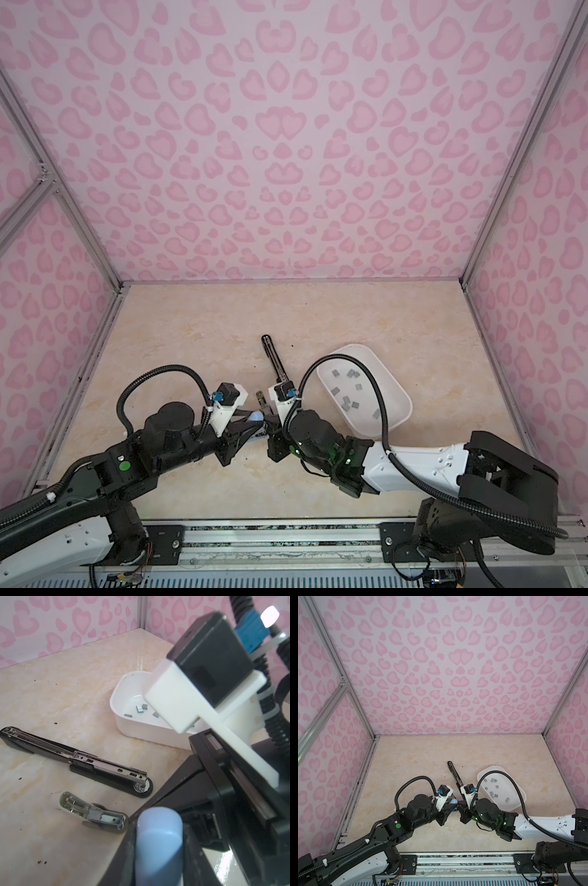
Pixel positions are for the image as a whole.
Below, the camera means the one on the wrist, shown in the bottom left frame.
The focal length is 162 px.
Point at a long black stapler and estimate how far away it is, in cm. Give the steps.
Location: (73, 757)
Endpoints: (1, 730), (153, 788)
Size in the image = √((153 - 1)² + (788 - 730)²) = 163 px
True size ≈ 28.8 cm
Distance = focal length × true size / size in the image = 162 × 28.8 / 163 = 28.6 cm
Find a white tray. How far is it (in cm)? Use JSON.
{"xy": [146, 728], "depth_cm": 31.5}
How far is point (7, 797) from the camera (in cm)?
25.5
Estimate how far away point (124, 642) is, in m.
0.638
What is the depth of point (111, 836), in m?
0.243
